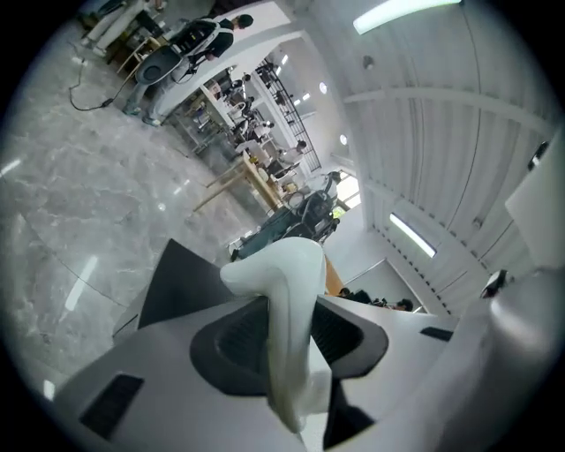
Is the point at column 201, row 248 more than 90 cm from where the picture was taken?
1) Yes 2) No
1) Yes
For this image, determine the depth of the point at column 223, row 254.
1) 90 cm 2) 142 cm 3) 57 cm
2) 142 cm
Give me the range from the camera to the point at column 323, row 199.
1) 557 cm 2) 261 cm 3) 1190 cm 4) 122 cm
4) 122 cm
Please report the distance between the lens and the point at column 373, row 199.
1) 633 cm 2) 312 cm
2) 312 cm
